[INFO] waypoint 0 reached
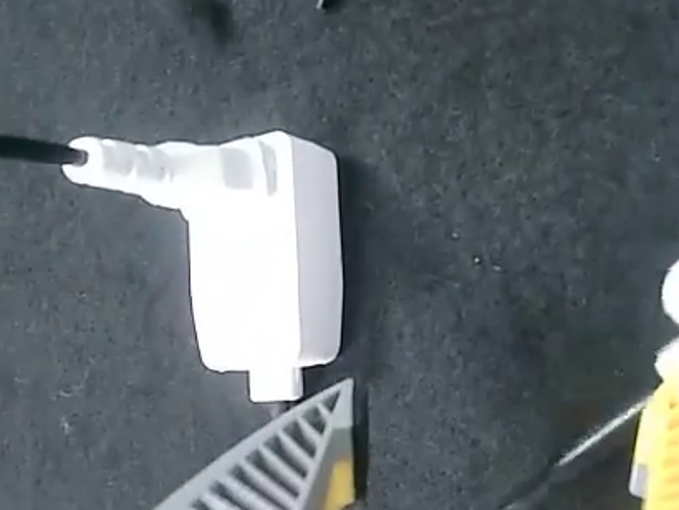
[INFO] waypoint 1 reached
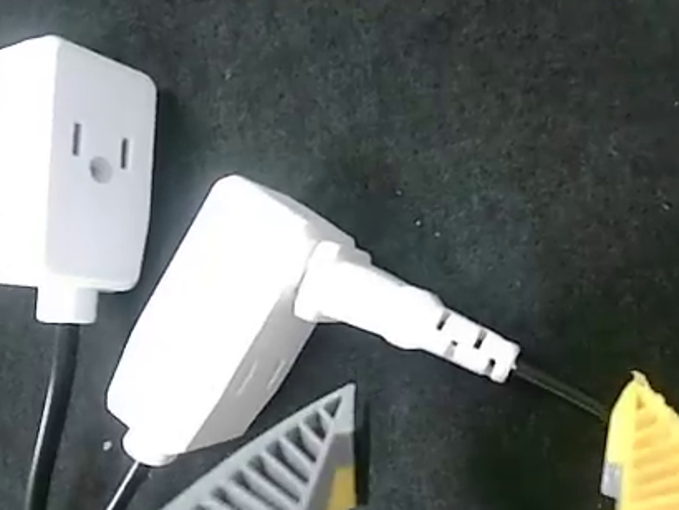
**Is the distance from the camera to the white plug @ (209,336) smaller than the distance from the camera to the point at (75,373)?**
Yep.

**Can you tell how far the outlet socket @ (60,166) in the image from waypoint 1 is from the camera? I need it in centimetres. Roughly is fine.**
15 centimeters.

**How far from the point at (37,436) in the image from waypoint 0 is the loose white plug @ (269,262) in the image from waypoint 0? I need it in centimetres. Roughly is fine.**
11 centimeters.

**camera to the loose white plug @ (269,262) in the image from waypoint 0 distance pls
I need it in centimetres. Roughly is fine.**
15 centimeters.

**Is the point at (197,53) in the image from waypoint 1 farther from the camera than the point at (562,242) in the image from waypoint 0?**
Yep.

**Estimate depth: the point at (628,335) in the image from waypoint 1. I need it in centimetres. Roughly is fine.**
13 centimeters.

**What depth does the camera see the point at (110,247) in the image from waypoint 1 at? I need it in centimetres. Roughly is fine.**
16 centimeters.

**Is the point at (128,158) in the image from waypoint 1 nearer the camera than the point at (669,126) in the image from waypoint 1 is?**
Nope.

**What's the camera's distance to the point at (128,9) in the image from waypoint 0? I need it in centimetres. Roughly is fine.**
22 centimeters.

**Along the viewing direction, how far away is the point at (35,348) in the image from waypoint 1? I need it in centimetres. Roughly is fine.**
18 centimeters.

